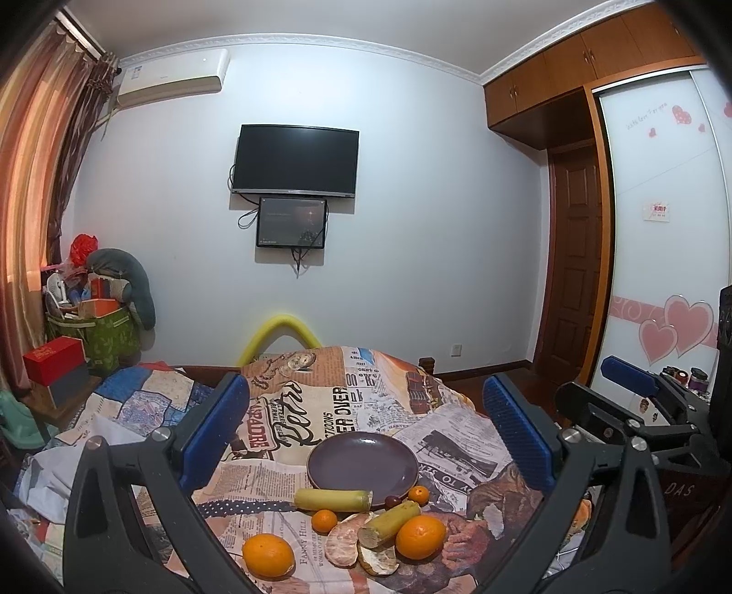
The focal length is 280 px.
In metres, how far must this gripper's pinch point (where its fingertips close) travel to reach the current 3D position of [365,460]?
0.43

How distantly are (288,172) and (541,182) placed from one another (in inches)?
84.73

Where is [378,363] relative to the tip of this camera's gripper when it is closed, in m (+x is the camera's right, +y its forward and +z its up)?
(0.039, 0.795, -0.195)

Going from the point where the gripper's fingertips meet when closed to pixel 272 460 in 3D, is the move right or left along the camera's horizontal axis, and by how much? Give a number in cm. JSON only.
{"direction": "left", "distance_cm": 16.7}

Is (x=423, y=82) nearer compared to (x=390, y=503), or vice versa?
(x=390, y=503)

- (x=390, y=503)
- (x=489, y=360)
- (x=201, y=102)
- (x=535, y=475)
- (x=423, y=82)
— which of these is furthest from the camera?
(x=489, y=360)

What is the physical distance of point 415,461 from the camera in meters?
0.44

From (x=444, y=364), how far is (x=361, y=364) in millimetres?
1352

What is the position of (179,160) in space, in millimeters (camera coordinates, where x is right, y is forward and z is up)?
(-1170, 1321, 840)

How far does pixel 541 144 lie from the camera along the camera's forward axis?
6.094ft

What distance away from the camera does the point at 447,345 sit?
203.1 cm

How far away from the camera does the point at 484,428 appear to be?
1.918 ft

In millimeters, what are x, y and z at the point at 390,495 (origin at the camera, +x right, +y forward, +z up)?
(38, 367, -323)

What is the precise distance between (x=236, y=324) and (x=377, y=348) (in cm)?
92.8

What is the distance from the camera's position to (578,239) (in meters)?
1.75

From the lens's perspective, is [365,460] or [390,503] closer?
[390,503]

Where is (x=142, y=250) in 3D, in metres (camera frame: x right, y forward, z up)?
(-1.416, 1.338, 0.277)

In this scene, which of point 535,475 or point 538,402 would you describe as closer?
point 535,475

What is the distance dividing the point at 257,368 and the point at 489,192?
1957 millimetres

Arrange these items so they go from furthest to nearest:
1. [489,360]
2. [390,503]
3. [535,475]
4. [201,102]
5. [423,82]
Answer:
[489,360], [423,82], [201,102], [390,503], [535,475]

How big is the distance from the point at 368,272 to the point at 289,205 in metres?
0.63

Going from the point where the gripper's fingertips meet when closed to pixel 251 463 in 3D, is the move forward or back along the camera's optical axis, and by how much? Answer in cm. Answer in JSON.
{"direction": "forward", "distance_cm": 26.6}

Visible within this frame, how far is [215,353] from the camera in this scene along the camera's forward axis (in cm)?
157.3

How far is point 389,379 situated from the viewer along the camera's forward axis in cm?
84.6

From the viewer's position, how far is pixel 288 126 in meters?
1.41

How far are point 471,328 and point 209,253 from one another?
6.270 feet

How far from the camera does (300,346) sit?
67.35 inches
